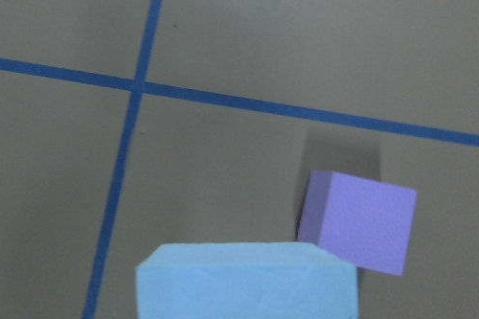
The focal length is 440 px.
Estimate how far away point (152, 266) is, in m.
0.125
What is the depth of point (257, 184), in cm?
36.2
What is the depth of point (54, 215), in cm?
35.6
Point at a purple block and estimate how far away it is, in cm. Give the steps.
Pixel: (358, 218)
Edge pixels: (304, 209), (409, 233)
Apparent span = sqrt((409 - 304)^2 + (233 - 209)^2) = 108 px
Actual span ≈ 7.3 cm
Depth = focal length * actual span / apparent span = 440 * 7.3 / 108 = 29.7 cm
